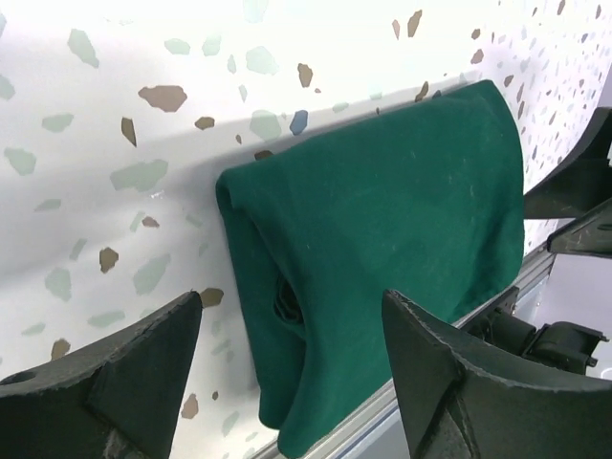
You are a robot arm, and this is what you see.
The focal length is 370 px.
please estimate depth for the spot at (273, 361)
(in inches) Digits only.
8.9
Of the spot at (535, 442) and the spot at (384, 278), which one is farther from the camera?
spot at (384, 278)
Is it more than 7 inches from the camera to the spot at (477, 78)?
yep
